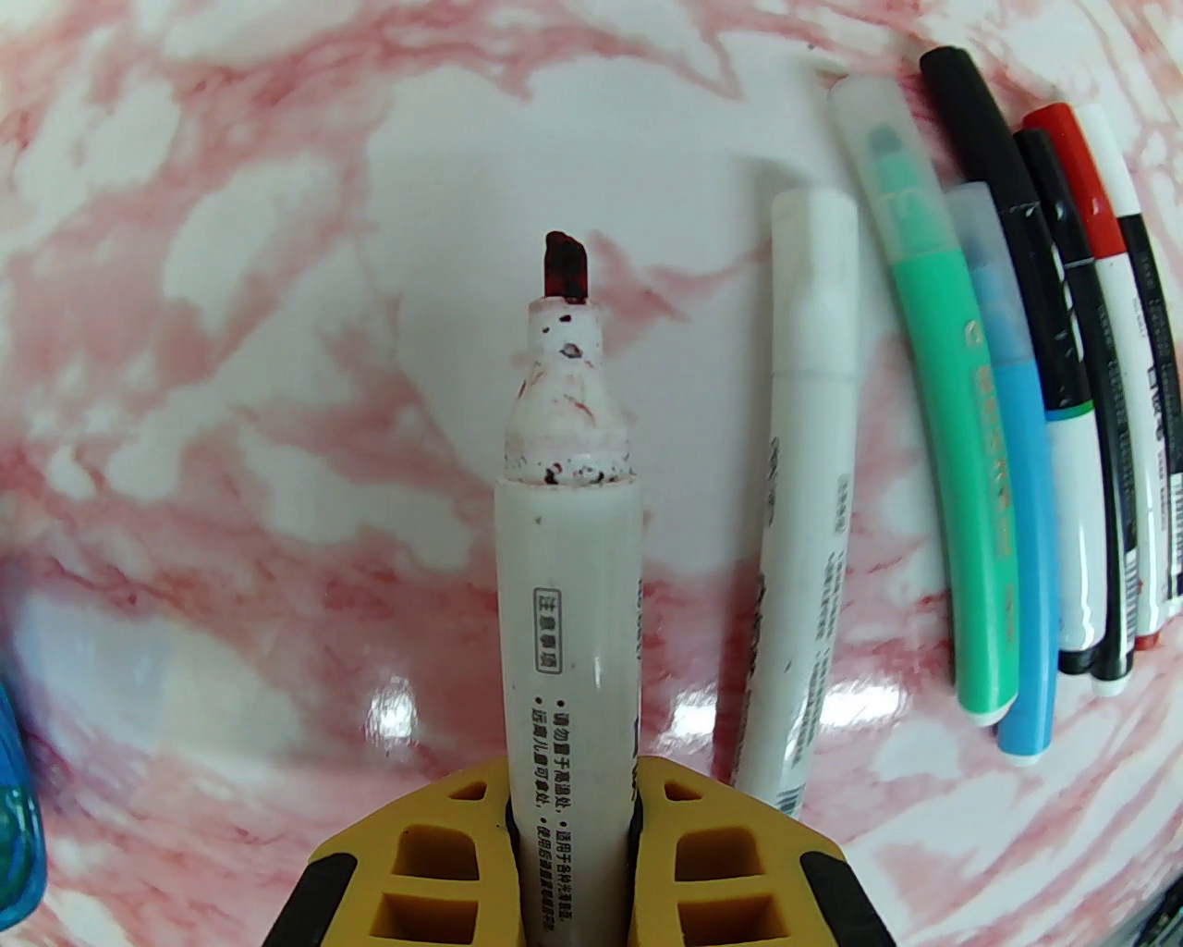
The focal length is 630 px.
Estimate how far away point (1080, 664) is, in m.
0.103
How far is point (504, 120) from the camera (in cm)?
9.6
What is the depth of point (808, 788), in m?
0.115
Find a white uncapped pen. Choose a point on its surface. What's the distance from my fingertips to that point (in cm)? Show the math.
Where the fingertips would meet: pixel (541, 763), depth ≈ 9.2 cm
White uncapped pen: pixel (566, 594), depth ≈ 6.0 cm
Ahead = object depth − fingertip depth = 6.0 − 9.2 = -3.2 cm
Right of the fingertips ≈ 0.4 cm
Down from the fingertips ≈ -3.4 cm
Total distance = √(ahead² + right² + down²) = √((-3.2)² + 0.4² + (-3.4)²) = 4.7 cm
